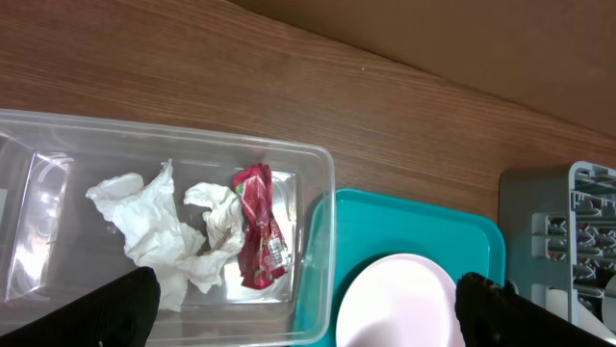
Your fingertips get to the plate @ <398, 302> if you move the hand 119 mm to the right, 264 mm down and 228 mm forward.
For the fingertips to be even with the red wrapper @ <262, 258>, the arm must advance 196 mm.
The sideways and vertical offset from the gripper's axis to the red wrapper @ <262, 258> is 52 mm to the left and 161 mm down.
